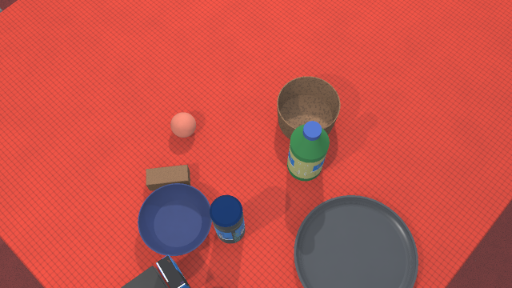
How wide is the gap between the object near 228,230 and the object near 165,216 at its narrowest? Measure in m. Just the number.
0.005
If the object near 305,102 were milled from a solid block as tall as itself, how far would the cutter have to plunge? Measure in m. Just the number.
0.065
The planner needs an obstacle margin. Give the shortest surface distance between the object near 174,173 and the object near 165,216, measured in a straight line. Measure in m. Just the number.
0.006
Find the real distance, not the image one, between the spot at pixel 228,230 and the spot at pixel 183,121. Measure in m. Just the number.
0.252
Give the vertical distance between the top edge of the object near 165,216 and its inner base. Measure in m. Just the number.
0.032
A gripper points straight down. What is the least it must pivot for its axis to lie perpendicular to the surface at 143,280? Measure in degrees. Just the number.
0
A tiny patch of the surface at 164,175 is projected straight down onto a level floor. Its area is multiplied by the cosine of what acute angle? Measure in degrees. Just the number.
0
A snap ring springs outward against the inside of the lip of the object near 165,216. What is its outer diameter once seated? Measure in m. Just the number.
0.129
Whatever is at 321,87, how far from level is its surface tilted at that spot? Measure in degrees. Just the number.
87
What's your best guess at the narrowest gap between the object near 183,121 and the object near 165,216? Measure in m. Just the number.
0.102
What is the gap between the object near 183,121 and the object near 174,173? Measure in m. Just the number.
0.063
